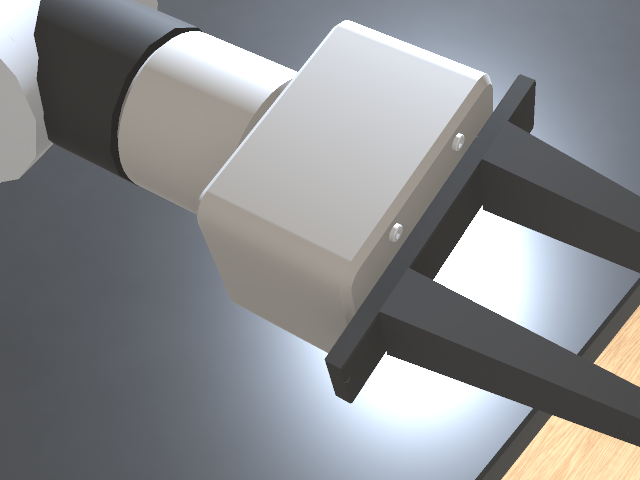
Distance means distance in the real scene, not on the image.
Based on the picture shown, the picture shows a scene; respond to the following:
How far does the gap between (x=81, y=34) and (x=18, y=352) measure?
0.26m

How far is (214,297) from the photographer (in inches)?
22.89

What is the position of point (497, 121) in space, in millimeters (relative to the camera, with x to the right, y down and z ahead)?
(52, -35, 319)

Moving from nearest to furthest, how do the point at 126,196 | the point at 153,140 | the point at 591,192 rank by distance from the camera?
the point at 591,192 < the point at 153,140 < the point at 126,196

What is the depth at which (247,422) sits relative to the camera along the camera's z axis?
520 mm

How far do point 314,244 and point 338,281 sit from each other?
12mm

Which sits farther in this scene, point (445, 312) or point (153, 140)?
point (153, 140)

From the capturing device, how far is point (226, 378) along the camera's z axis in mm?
540

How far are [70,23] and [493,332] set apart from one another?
0.545ft

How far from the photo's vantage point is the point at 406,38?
0.77 m

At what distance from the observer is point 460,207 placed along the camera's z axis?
0.31 meters

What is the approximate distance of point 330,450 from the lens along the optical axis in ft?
1.67

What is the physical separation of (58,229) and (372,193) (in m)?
0.37

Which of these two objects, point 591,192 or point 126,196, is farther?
point 126,196

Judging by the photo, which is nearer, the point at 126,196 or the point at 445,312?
the point at 445,312

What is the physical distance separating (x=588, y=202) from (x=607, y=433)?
0.06 meters

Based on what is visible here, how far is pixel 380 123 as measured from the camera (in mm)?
302

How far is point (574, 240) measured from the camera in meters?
0.32

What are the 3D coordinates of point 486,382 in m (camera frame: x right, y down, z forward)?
(0.045, 0.039, 0.295)

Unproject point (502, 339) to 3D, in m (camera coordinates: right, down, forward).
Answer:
(0.048, 0.026, 0.282)

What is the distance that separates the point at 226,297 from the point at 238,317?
1.6 centimetres

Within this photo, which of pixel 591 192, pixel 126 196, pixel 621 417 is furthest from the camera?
pixel 126 196

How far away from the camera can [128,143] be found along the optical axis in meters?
0.33
